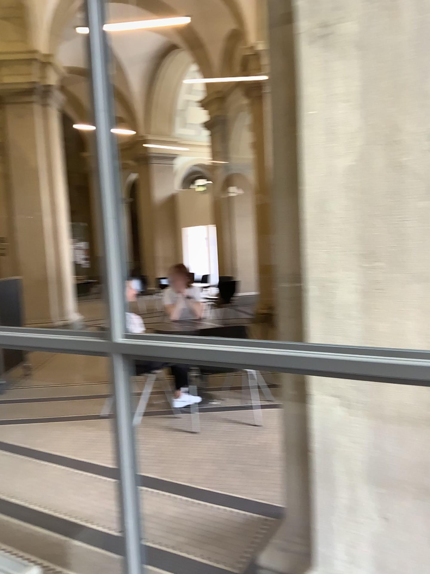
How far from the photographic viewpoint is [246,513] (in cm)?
250

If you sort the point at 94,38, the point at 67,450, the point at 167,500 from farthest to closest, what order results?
the point at 67,450 → the point at 167,500 → the point at 94,38

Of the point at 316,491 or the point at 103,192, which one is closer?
the point at 103,192

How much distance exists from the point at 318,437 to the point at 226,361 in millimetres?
548

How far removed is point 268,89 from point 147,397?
10.9 ft

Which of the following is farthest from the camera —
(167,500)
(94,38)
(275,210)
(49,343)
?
(167,500)

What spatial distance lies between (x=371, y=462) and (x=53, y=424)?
3.18m

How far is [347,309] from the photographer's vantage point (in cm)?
157

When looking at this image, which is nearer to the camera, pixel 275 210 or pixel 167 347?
pixel 167 347

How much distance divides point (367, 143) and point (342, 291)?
472mm

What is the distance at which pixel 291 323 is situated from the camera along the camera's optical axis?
1.85 m

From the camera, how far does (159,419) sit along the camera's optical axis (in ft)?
13.0

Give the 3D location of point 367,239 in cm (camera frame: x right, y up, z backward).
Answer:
(48, 14, -151)

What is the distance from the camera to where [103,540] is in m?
2.38

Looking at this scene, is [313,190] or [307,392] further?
[307,392]

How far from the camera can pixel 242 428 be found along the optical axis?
147 inches

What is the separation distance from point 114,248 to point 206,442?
2.42 metres

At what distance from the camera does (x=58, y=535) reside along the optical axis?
2459 mm

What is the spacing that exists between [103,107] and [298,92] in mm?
707

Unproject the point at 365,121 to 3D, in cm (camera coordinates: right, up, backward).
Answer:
(46, 51, -148)

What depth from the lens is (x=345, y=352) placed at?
1.18 meters

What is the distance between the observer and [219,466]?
10.2ft

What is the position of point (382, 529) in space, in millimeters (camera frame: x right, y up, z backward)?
(554, -807, -1577)
